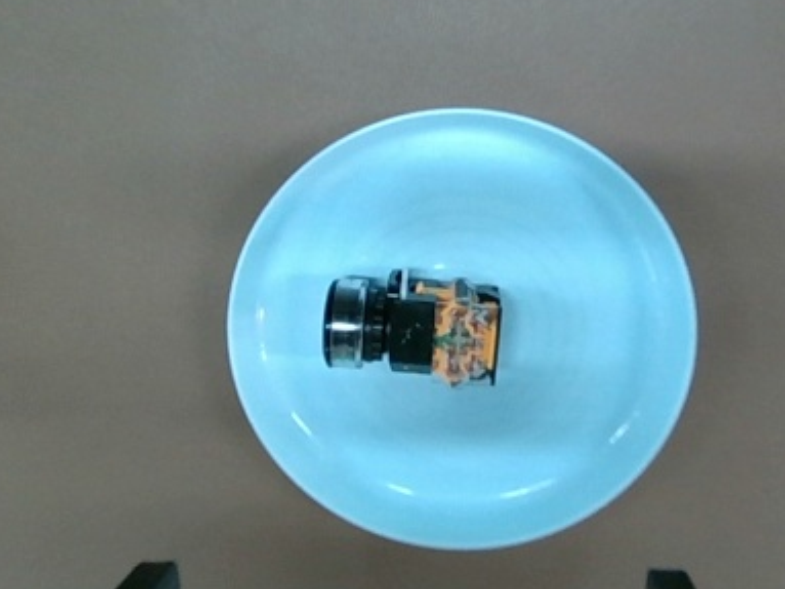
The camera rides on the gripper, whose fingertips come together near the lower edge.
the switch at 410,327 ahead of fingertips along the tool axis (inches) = 6
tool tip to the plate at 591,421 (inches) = 7
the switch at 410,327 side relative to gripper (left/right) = left
